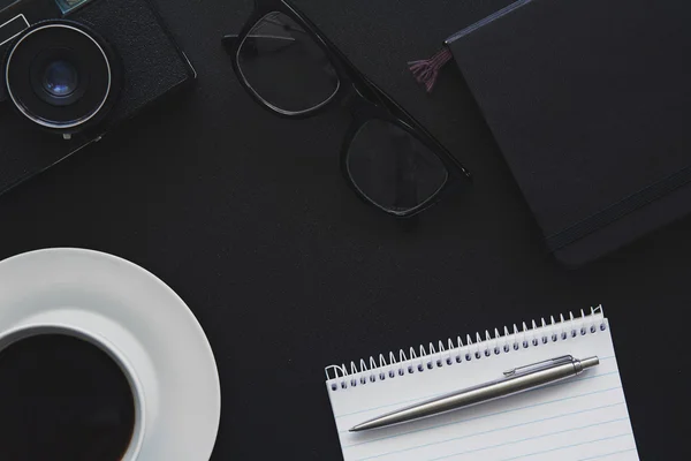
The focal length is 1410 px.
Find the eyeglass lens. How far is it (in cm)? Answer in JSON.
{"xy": [286, 66], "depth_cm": 71.9}
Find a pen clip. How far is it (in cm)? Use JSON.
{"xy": [540, 365], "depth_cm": 72.3}
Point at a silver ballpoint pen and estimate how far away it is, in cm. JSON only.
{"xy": [488, 390], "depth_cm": 71.8}
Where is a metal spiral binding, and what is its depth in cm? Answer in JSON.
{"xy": [465, 349], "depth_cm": 72.7}
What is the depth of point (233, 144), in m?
0.725
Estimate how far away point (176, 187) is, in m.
0.725
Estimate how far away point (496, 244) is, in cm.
72.8
